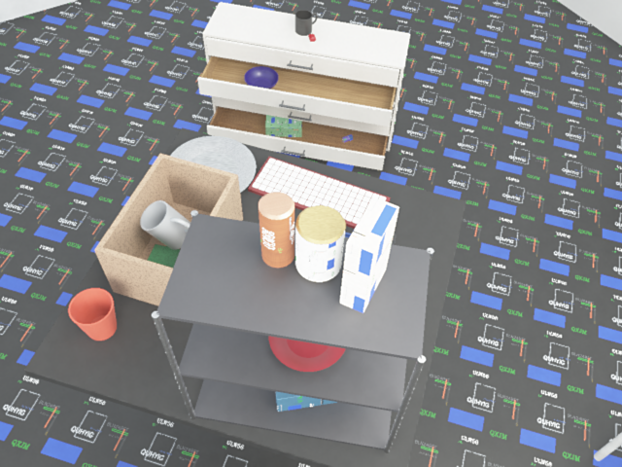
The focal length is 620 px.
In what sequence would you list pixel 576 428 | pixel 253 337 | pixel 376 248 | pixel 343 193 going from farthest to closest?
pixel 576 428 > pixel 343 193 > pixel 253 337 > pixel 376 248

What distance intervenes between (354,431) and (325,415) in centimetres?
6.8

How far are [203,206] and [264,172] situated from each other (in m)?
0.20

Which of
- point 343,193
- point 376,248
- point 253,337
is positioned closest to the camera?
point 376,248

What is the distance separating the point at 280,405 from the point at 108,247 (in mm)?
502

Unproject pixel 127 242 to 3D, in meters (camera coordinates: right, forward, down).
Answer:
(-0.420, 1.443, 0.021)

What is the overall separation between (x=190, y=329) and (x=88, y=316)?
223 millimetres

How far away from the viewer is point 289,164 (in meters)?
1.70

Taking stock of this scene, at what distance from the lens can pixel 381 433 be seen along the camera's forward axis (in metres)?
1.27

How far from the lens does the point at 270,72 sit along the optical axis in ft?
9.24

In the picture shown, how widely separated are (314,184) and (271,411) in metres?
0.63

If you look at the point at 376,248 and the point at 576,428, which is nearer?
the point at 376,248

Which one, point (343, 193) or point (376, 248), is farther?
point (343, 193)

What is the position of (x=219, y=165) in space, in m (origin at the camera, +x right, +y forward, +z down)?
(-0.251, 1.707, -0.185)

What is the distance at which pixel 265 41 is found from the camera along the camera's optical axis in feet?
8.81

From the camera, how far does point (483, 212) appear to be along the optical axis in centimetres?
279.7

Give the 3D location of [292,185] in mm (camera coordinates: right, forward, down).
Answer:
(-50, 1658, -129)

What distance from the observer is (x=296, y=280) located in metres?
0.99

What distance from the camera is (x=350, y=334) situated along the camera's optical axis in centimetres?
93.2

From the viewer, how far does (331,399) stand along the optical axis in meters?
1.09

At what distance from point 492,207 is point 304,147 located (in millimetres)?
918

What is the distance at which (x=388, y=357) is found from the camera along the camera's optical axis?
114.0cm
